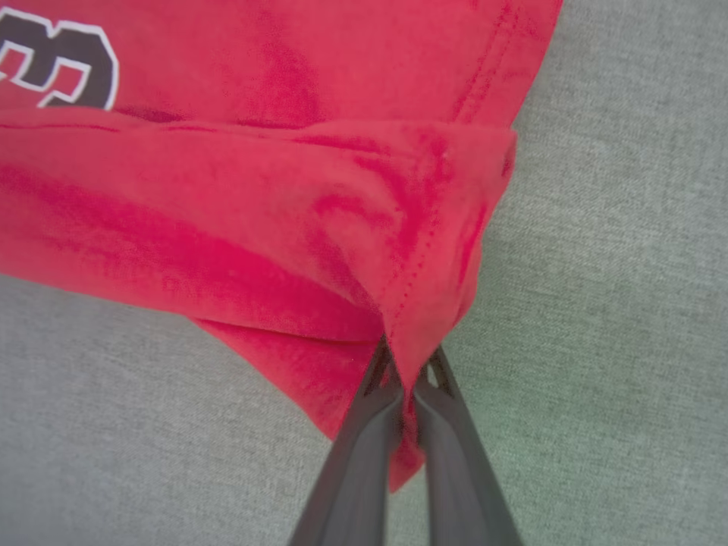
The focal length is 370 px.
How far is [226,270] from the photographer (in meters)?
0.13

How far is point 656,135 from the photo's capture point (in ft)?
0.38

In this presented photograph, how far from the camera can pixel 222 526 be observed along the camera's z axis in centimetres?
14.8

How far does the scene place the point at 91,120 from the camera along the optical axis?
0.433 feet

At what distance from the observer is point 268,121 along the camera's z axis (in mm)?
127

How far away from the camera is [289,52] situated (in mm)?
125

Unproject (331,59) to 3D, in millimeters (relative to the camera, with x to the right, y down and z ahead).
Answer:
(-10, -69, 122)

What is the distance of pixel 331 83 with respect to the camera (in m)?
0.12

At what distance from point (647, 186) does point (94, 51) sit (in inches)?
7.72

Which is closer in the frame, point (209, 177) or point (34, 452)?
point (209, 177)

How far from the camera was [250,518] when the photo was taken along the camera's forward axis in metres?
0.14

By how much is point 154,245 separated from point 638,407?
0.17 metres

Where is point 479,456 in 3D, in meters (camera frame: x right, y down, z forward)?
(0.019, 0.030, 0.060)

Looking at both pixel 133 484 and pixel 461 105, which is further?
pixel 133 484

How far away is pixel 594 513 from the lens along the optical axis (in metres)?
0.12

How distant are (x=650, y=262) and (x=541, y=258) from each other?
0.117 ft

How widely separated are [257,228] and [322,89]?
50mm

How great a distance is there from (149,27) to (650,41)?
0.17m

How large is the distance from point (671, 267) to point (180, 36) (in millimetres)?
182

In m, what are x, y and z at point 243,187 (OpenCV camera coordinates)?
(-0.036, -0.026, 0.118)

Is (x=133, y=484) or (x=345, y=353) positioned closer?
(x=345, y=353)
